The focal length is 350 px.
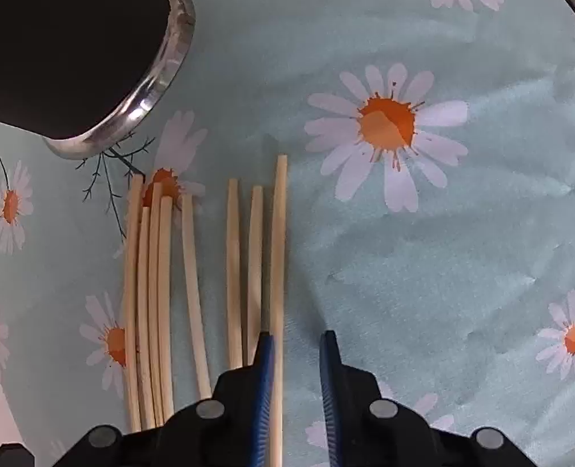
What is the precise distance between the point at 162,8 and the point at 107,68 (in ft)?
0.140

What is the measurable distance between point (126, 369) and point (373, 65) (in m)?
0.176

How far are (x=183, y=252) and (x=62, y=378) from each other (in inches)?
4.61

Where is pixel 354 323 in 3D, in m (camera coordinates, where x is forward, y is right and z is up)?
(0.124, 0.024, -0.033)

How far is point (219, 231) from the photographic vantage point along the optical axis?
0.140 metres

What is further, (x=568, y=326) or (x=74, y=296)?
(x=74, y=296)

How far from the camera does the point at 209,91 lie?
5.72 inches

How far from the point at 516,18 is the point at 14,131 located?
0.308m

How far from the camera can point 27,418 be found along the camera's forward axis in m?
0.174

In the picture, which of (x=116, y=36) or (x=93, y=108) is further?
(x=93, y=108)

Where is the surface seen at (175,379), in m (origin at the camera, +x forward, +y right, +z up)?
(0.141, -0.050, -0.064)

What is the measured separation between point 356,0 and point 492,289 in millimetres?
134

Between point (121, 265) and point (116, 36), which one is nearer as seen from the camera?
point (116, 36)

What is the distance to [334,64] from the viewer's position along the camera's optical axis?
132 millimetres

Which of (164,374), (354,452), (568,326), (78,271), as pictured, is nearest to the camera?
(354,452)

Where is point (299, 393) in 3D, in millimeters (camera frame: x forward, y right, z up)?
(127, 4, -62)

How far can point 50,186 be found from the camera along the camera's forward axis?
0.558ft

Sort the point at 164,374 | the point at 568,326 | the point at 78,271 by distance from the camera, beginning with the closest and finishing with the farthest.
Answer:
the point at 568,326 < the point at 164,374 < the point at 78,271

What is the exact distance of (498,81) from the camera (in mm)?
114

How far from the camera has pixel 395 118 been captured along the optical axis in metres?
0.124

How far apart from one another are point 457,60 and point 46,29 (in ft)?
0.519

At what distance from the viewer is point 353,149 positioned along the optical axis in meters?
0.127

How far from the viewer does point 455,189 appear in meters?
0.117
